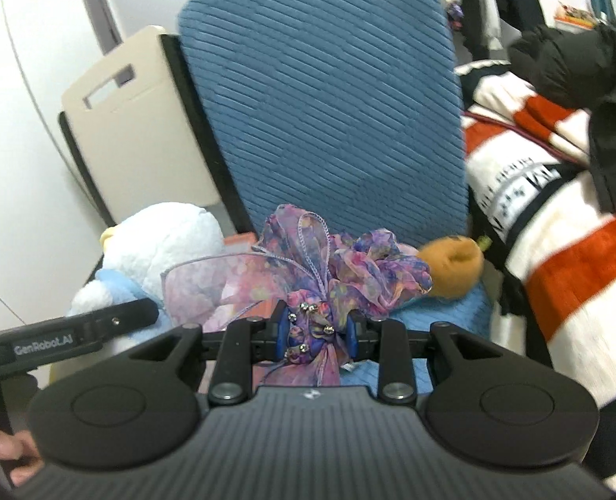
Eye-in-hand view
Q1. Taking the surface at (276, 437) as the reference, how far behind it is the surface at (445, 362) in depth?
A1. Estimated 2.4 centimeters.

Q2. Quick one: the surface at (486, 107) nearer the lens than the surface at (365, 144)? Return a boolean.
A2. false

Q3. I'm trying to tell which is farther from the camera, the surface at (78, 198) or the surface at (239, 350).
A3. The more distant is the surface at (78, 198).

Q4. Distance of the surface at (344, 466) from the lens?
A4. Close to 3.8 centimeters.

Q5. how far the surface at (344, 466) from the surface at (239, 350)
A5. approx 4.7 centimeters

